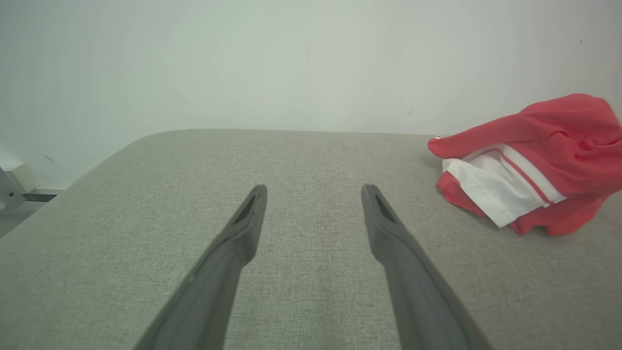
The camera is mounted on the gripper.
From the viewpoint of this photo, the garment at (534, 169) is 8 inches away.
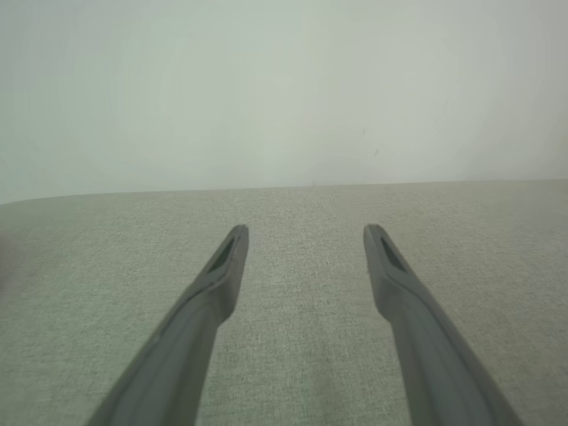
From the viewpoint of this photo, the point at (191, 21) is 17 inches away.
